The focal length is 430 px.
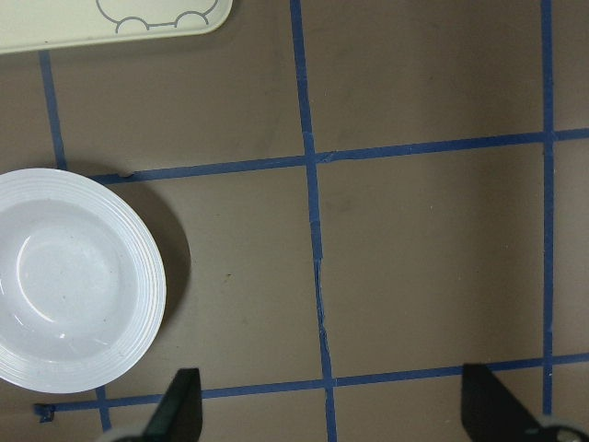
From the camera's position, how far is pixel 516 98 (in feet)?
1.367

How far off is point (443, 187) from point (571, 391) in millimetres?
274

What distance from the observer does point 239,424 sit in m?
0.467

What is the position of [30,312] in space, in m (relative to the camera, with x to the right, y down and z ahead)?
(-0.276, 0.097, 0.435)

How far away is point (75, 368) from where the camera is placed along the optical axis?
0.424m

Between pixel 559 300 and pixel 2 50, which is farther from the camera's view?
pixel 559 300

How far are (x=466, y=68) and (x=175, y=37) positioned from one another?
0.921 feet

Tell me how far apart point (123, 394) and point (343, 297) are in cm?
26.0

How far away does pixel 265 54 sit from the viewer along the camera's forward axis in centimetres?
40.7

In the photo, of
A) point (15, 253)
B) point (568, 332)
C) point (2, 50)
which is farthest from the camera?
point (568, 332)

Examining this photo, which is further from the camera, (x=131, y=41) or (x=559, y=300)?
(x=559, y=300)

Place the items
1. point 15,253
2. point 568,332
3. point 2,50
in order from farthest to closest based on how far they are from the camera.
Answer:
point 568,332 > point 15,253 > point 2,50

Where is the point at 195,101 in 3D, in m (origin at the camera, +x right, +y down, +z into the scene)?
(-0.101, -0.113, 0.413)

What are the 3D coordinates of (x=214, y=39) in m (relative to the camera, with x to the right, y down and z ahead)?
(-0.081, -0.170, 0.404)

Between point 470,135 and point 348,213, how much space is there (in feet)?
0.469

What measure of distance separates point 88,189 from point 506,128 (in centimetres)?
40.6

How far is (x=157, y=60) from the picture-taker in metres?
0.406

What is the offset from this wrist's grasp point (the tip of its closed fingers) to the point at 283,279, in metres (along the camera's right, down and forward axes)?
(-0.028, 0.004, 0.282)

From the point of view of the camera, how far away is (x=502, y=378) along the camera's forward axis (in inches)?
18.20

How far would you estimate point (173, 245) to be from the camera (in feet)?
1.425

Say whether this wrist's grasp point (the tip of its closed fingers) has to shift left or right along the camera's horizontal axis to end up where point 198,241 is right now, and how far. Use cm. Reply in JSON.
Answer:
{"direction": "left", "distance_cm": 11.5}

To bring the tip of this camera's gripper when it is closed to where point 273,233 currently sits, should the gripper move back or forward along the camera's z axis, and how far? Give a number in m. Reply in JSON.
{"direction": "forward", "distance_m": 0.275}

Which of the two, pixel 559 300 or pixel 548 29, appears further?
pixel 559 300

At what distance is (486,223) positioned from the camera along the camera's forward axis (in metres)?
0.436

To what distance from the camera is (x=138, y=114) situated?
1.358 ft

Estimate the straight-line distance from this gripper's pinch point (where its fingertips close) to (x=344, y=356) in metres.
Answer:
0.311

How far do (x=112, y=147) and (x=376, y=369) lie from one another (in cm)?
35.7
